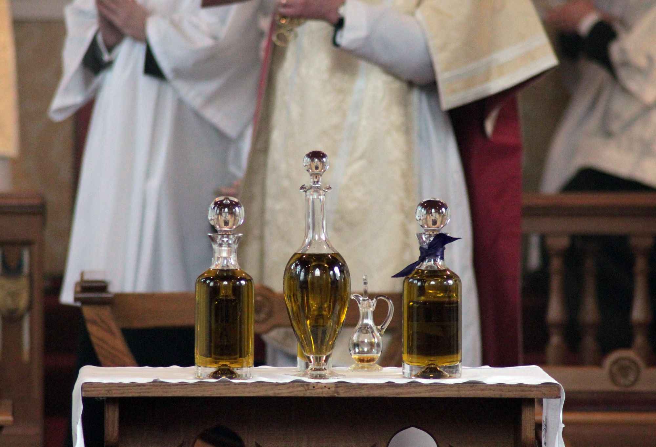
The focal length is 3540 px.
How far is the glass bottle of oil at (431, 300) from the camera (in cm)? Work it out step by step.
Endpoints: (432, 199), (431, 378)
Actual size ≈ 28.4 cm
Size in pixels = √((432 - 431)² + (378 - 199)²) = 179 px
Depth = focal length · actual size / size in pixels = 3540 · 28.4 / 179 = 561.7 cm
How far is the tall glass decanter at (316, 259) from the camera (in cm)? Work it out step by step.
Endpoints: (316, 150), (316, 378)
Actual size ≈ 36.1 cm
Size in pixels = 378 - 150 = 228 px
Depth = focal length · actual size / size in pixels = 3540 · 36.1 / 228 = 560.5 cm
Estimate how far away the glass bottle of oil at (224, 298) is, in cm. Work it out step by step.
Endpoints: (225, 196), (224, 377)
Actual size ≈ 28.6 cm
Size in pixels = √((225 - 224)² + (377 - 196)²) = 181 px
Depth = focal length · actual size / size in pixels = 3540 · 28.6 / 181 = 559.4 cm
